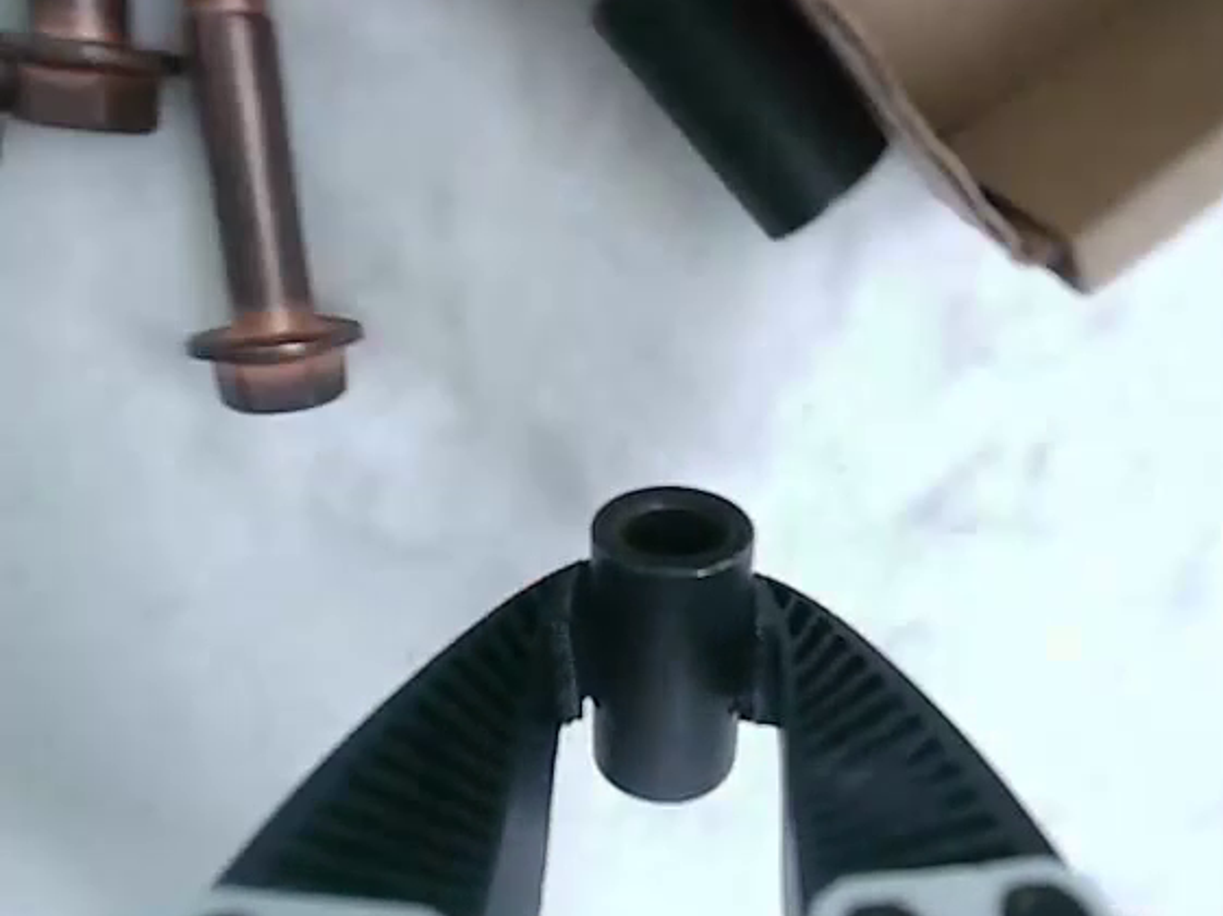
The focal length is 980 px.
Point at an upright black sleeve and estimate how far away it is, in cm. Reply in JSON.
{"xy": [670, 642], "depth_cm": 11.9}
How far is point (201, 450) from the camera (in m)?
0.152
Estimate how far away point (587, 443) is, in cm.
15.3
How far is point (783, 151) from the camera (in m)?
0.122
